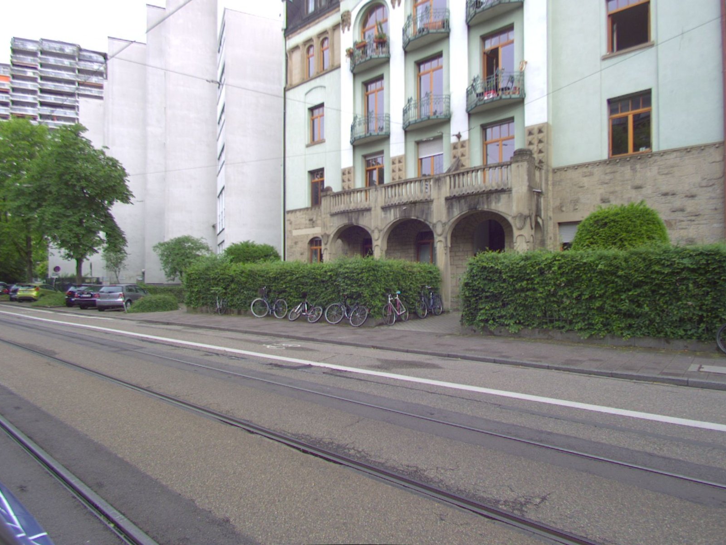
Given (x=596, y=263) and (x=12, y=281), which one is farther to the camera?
(x=12, y=281)

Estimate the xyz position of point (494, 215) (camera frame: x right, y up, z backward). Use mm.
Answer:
(4983, 2084, -17165)

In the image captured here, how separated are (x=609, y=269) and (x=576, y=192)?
278 inches

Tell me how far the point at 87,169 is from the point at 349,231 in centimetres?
1925

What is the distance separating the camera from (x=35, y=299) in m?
34.5

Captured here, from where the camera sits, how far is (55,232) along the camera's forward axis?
1155 inches

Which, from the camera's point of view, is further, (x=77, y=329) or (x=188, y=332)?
(x=77, y=329)

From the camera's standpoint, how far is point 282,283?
1679cm

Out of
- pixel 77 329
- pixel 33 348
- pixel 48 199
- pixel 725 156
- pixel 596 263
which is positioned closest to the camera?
pixel 596 263

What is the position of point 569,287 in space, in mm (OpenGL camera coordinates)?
(4692, -327, -10333)

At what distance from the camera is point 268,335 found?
43.1ft

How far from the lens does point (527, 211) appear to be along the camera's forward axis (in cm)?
1486

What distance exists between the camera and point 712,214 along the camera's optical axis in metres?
13.3

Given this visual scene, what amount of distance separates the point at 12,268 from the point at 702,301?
7948 centimetres

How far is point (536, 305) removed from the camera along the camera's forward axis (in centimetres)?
1066

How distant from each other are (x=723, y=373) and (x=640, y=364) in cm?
117

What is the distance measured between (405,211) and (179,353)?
1051 centimetres

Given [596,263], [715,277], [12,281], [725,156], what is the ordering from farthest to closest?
[12,281] > [725,156] > [596,263] > [715,277]

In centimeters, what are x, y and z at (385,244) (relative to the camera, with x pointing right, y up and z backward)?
(94, 114, -1898)

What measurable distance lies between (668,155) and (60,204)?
110 ft

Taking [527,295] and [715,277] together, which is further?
[527,295]

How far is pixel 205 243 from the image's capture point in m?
36.8

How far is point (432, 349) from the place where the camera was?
10247 millimetres
